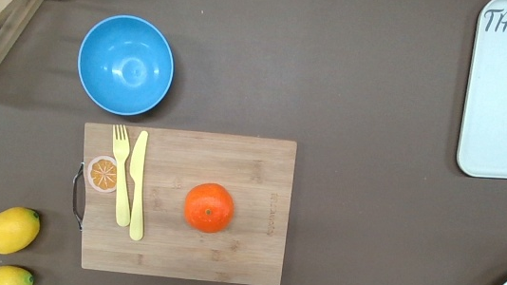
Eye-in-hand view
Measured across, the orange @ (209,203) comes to 2.8 inches.
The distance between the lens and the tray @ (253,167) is 22.5 inches.
